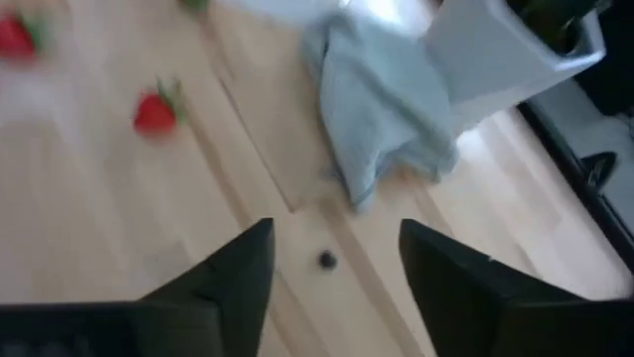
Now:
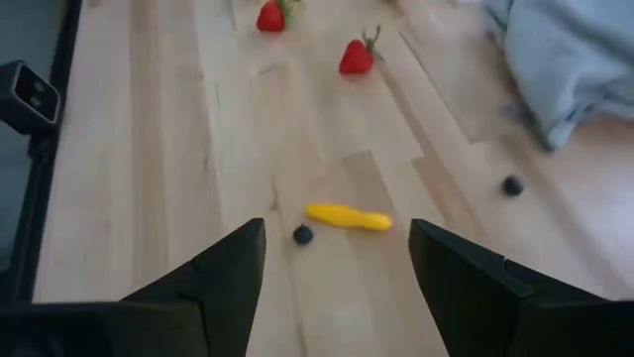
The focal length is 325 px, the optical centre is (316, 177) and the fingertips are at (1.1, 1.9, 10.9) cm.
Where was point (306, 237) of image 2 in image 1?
out of view
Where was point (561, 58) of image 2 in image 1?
[367, 128]
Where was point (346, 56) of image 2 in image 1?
[140, 113]
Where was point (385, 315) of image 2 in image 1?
out of view
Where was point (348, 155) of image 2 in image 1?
[153, 248]
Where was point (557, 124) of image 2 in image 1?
[363, 197]
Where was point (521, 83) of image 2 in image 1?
[335, 145]
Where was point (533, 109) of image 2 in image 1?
[345, 175]
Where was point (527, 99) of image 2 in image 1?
[340, 163]
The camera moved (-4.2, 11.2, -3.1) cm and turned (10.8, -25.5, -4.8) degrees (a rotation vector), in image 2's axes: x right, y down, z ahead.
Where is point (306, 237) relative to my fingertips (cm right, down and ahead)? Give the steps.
In image 1: out of view, so can't triangulate
Depth ≈ 23.9 cm
Right of the camera = (x − centre x) × depth ÷ focal length = (306 − 316) × 23.9 ÷ 325 = -0.7 cm
Down from the camera = (y − centre y) × depth ÷ focal length = (237 − 177) × 23.9 ÷ 325 = 4.4 cm
Offset = (right, down, depth) − fingertips = (-0.7, 4.4, 23.9) − (1.1, 1.9, 10.9) = (-1.8, 2.5, 13.0) cm
Would the fingertips close on that exact spot? no
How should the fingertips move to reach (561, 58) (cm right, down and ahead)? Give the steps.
In image 1: (367, 128)
Lens distortion: small
Corrected for the turn = (367, 128) rotated by (-10.8, 25.5, 4.8) degrees = (540, 199)
Disparity in y = 199 − 58 = 141 px
Pixels from centre = 199 − 177 = 22 px
Depth = (focal length × move down − pixels from centre × move ahead) ÷ disparity = (325 × 11.2 − 22 × (-3.1)) ÷ 141 = (3640 − (-68.2)) ÷ 141 = 3708.2 ÷ 141 = 26.3 cm
Right of the camera ≈ 20.1 cm
Down from the camera ≈ -9.8 cm
Offset = (right, down, depth) − fingertips = (20.1, -9.8, 26.3) − (1.1, 1.9, 10.9) = (19.0, -11.7, 15.4) cm
Would the fingertips close on that exact spot? no
